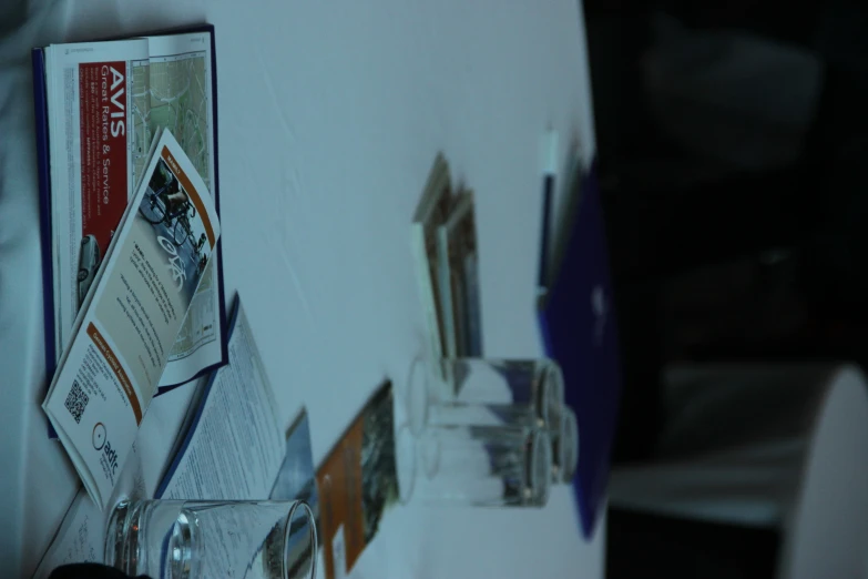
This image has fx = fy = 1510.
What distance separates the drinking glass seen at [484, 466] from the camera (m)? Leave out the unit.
1.091
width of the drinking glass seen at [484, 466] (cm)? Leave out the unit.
5.8
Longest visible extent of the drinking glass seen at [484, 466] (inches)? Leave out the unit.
3.6
